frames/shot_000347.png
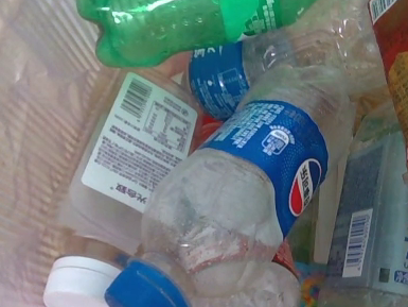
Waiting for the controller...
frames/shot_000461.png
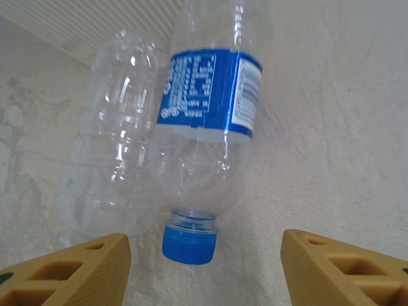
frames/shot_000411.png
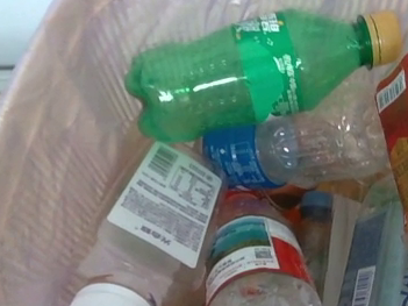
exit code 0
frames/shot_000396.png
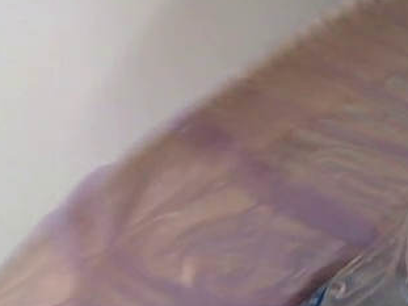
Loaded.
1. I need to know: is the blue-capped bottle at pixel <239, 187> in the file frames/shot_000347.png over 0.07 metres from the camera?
yes
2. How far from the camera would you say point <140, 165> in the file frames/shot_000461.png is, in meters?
0.15
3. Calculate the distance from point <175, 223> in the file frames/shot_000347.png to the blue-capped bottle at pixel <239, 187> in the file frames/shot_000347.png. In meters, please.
0.03
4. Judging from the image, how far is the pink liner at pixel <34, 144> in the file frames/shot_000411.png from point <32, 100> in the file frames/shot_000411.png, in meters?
0.02
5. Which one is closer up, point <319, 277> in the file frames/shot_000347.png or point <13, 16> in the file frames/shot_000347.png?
point <13, 16> in the file frames/shot_000347.png
